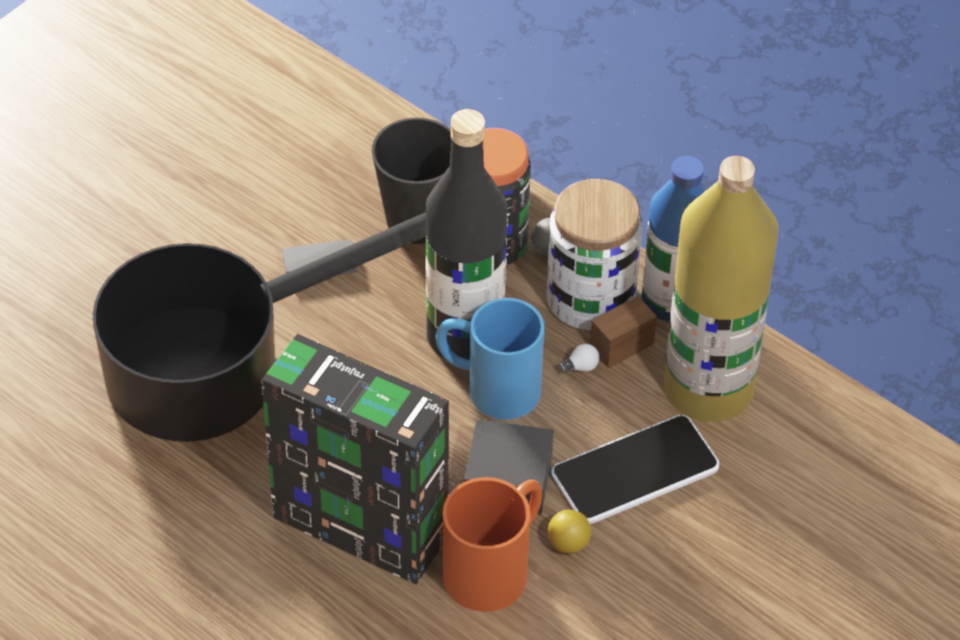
How far back from the lens is point (163,355)? 8.4 feet.
Tell me the distance from the camera to the phone @ (635,468). 8.1 feet.
Guess how far the cup @ (410,165) is from the lens. 8.7 feet.
Between point (389,308) and the cup @ (410,165), how far is it? 0.5 feet.
the depth at point (41,453)? 8.2 feet.
How far is the box @ (357,457) from where the picture was taken? 7.5 feet.
From the camera, how far is the bottle @ (464,236)? 7.9 feet.
Could you estimate how far point (578,221) is from the camera? 8.2 feet.
